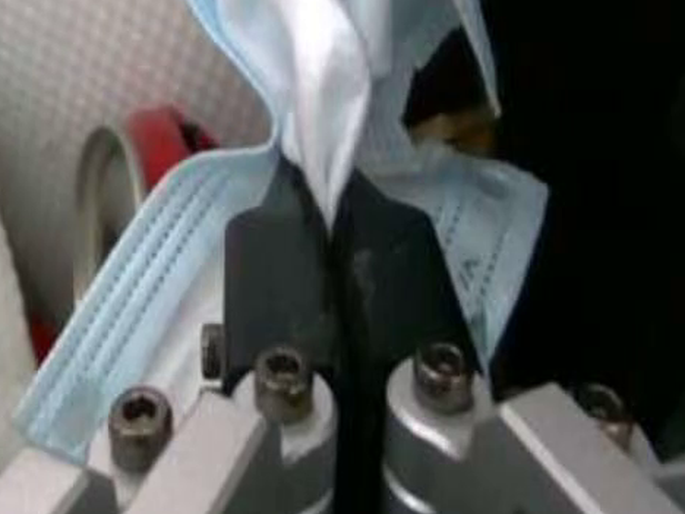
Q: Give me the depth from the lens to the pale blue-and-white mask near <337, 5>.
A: Somewhere near 12.9 cm.
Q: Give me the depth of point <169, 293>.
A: Somewhere near 14.4 cm.
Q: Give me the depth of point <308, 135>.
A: Somewhere near 13.0 cm.
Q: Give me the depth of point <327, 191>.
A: Somewhere near 12.9 cm.
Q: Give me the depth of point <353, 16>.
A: Somewhere near 13.5 cm.
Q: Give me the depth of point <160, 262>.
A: Somewhere near 14.5 cm.
